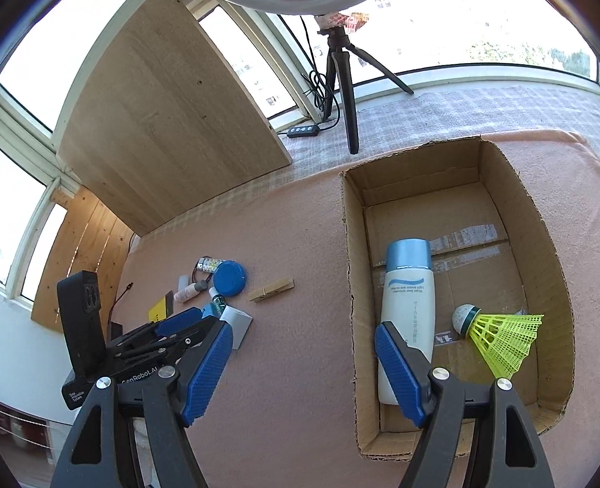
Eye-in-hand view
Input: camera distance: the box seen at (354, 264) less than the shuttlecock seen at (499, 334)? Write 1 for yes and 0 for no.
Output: 0
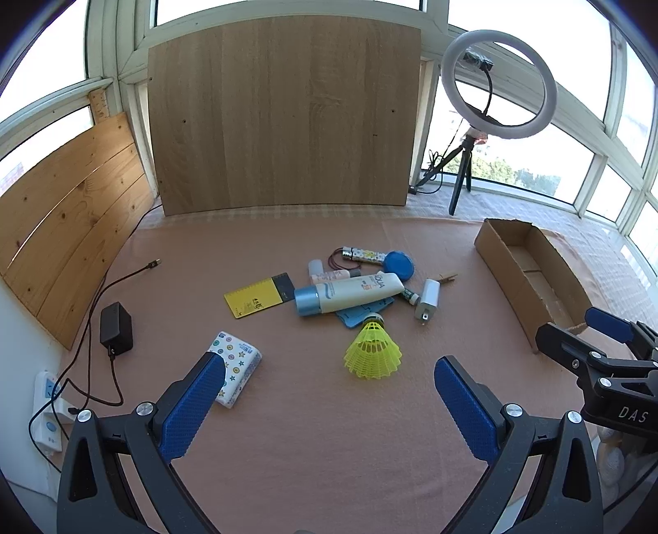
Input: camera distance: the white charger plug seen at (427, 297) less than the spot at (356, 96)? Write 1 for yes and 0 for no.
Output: 1
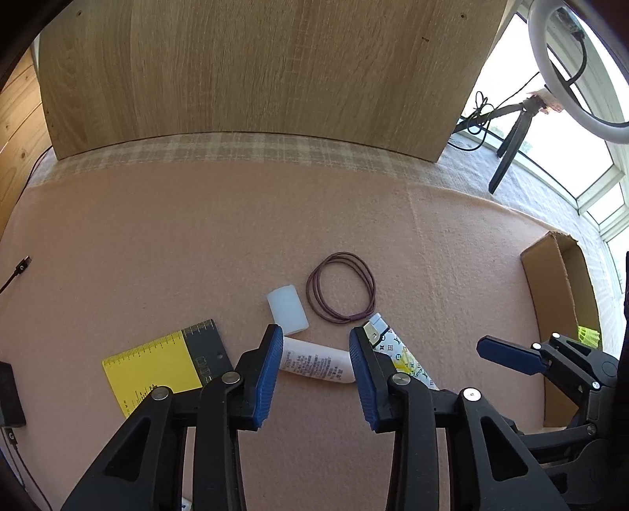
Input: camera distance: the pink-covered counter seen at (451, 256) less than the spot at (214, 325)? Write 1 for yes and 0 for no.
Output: 0
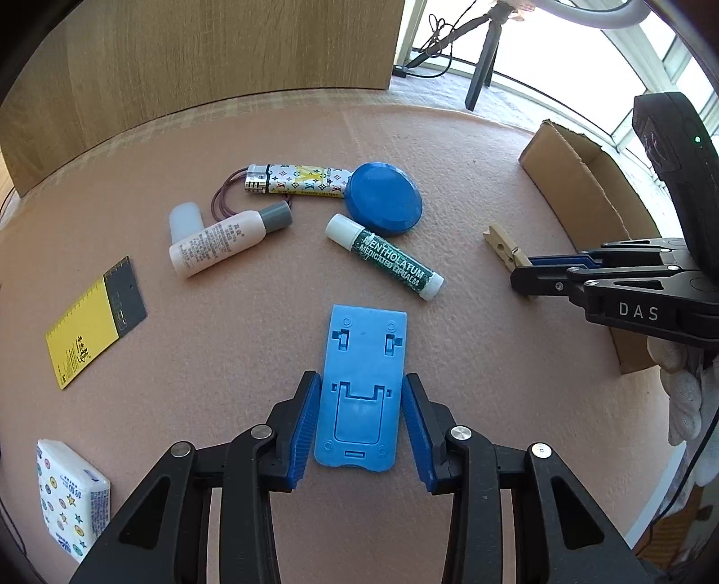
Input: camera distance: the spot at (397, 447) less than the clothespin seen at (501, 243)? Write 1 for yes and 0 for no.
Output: 1
